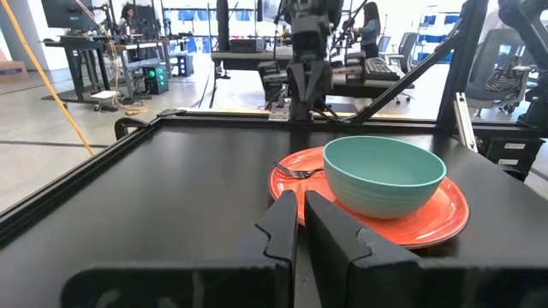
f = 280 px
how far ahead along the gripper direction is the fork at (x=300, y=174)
30.4 centimetres.
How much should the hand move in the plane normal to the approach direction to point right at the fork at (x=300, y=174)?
Right: 2.6 centimetres and down: 12.1 centimetres.
